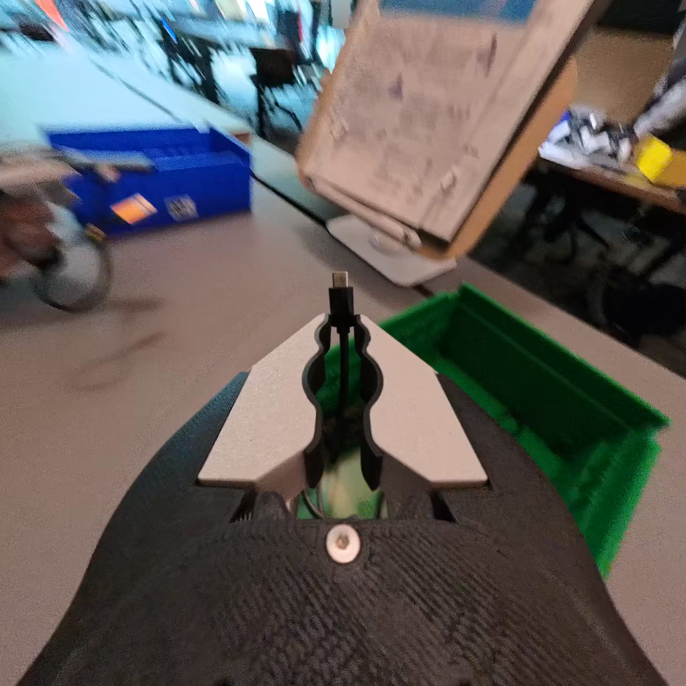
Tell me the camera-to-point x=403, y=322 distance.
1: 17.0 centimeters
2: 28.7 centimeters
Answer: 2
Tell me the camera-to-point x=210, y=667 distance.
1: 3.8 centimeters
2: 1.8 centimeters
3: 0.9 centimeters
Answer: 1
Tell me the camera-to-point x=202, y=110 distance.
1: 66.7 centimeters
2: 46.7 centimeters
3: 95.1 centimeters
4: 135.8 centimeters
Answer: 3
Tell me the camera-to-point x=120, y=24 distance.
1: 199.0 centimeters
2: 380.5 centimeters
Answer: 2
